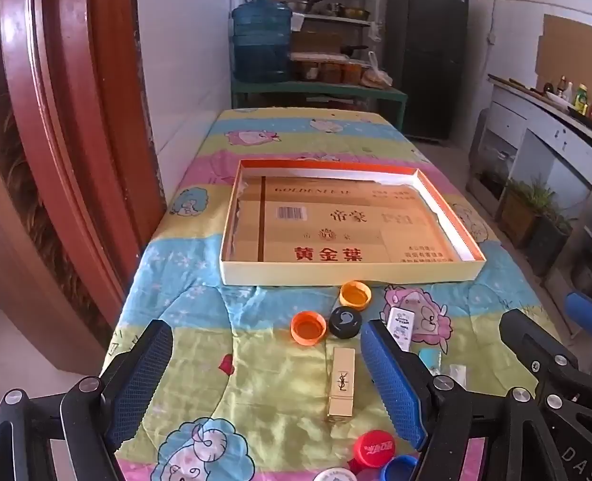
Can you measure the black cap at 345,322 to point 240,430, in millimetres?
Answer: ~128 millimetres
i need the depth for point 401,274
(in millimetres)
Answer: ~290 millimetres
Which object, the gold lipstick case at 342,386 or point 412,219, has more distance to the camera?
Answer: point 412,219
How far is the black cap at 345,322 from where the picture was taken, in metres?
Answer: ~0.251 metres
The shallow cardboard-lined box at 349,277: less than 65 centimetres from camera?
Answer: yes
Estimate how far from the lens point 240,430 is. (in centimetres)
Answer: ~17.8 centimetres
